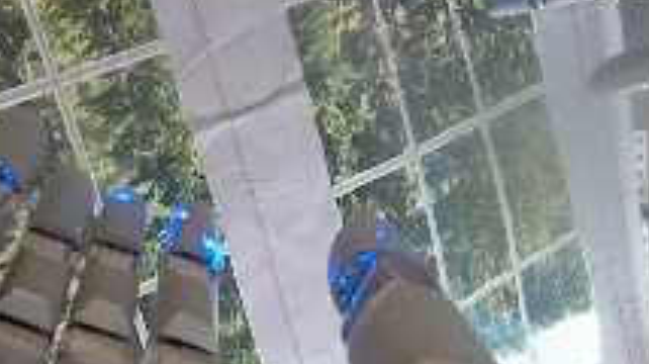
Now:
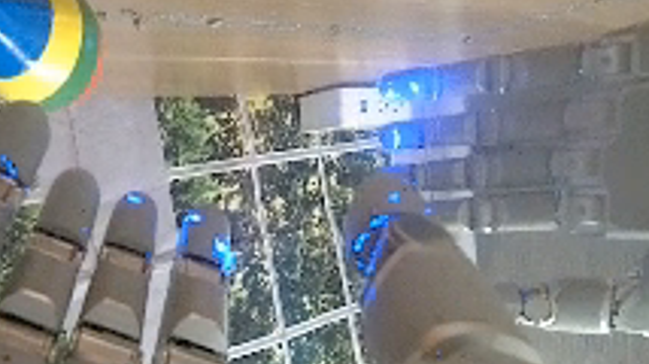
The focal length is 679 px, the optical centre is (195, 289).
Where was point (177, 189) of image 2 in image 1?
[295, 17]
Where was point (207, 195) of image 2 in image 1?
[325, 17]
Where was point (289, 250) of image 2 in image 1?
[414, 63]
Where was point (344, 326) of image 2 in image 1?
[478, 135]
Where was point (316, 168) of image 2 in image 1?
out of view
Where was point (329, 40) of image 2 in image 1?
out of view
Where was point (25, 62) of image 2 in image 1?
out of view
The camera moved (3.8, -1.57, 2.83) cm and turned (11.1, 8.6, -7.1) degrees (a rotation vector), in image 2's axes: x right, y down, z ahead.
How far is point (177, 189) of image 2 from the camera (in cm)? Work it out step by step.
In image 1: (295, 17)
Lens distortion: small, but non-square pixels can throw off triangulation
Depth by eye ≈ 75.3 cm
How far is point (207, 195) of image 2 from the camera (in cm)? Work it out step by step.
In image 1: (325, 17)
Lens distortion: small, but non-square pixels can throw off triangulation
Depth by eye ≈ 77.9 cm
